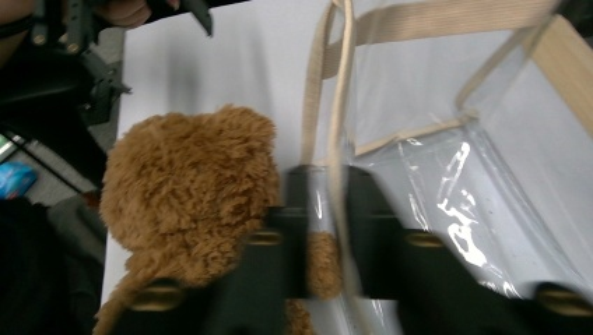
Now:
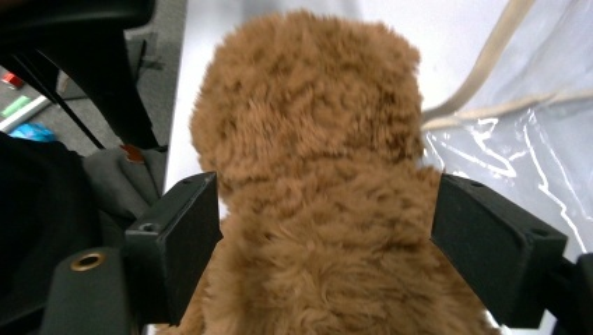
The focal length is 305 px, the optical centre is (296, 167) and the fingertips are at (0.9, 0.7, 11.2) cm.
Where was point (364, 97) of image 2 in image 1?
[204, 185]
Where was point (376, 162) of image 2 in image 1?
[213, 232]
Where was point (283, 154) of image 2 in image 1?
[150, 232]
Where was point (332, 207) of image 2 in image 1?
[178, 269]
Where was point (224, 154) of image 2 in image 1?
[119, 230]
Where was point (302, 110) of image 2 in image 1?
[159, 202]
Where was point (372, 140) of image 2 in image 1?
[216, 213]
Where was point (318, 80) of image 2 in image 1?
[168, 179]
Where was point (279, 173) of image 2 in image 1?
[150, 245]
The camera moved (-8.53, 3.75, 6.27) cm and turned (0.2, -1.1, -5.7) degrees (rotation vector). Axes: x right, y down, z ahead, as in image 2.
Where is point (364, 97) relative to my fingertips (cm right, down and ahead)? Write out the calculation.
Same point in image 1: (204, 185)
Lens distortion: small
Without the rotation = (204, 185) rotated by (-0.2, 1.1, 5.7) degrees = (209, 177)
Disparity in x = 209 − 364 = -155 px
Pixels from centre = 209 − 296 = -87 px
Depth = (focal length × move right − pixels from centre × move ahead) ÷ disparity = (305 × (-8.53) − (-87) × 6.27) ÷ (-155) = (-2601.65 − (-545.49)) ÷ (-155) = -2056.16 ÷ (-155) = 13.3 cm
Right of the camera = (x − centre x) × depth ÷ focal length = (364 − 296) × 13.3 ÷ 305 = 3.0 cm
Down from the camera = (y − centre y) × depth ÷ focal length = (97 − 167) × 13.3 ÷ 305 = -3.1 cm
Offset = (right, down, depth) − fingertips = (3.0, -3.1, 13.3) − (0.9, 0.7, 11.2) = (2.1, -3.8, 2.1) cm
Is that point where the fingertips would close? no
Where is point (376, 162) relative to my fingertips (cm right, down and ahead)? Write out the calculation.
Same point in image 1: (213, 232)
Lens distortion: small
Without the rotation = (213, 232) rotated by (-0.2, 1.1, 5.7) degrees = (213, 225)
Disparity in x = 213 − 376 = -163 px
Pixels from centre = 213 − 296 = -83 px
Depth = (focal length × move right − pixels from centre × move ahead) ÷ disparity = (305 × (-8.53) − (-83) × 6.27) ÷ (-163) = (-2601.65 − (-520.41)) ÷ (-163) = -2081.24 ÷ (-163) = 12.8 cm
Right of the camera = (x − centre x) × depth ÷ focal length = (376 − 296) × 12.8 ÷ 305 = 3.4 cm
Down from the camera = (y − centre y) × depth ÷ focal length = (162 − 167) × 12.8 ÷ 305 = -0.2 cm
Offset = (right, down, depth) − fingertips = (3.4, -0.2, 12.8) − (0.9, 0.7, 11.2) = (2.5, -0.9, 1.6) cm
Is that point where the fingertips would close? no
